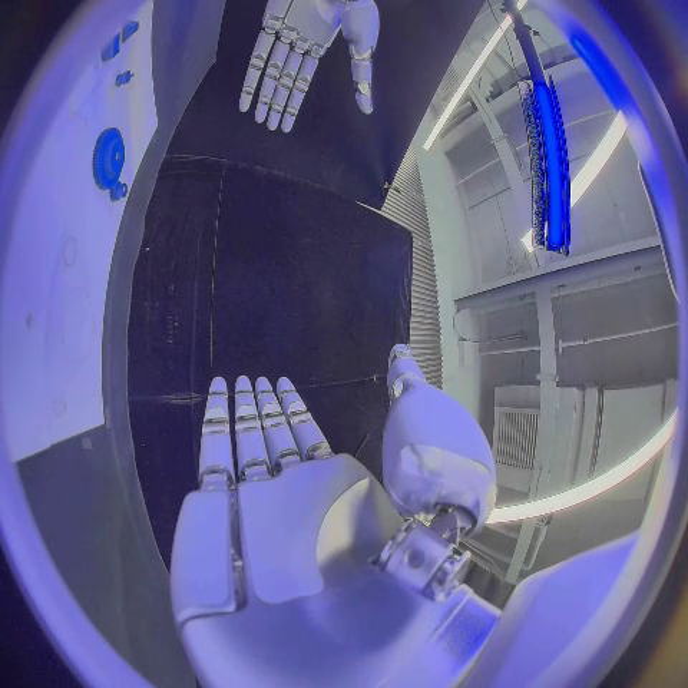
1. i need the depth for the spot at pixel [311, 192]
0.82 metres
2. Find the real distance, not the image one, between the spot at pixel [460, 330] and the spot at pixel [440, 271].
0.50 metres
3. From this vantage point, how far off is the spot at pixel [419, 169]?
1.50 metres
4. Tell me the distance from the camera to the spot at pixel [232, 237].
0.66 metres
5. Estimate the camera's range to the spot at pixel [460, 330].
1.63 metres
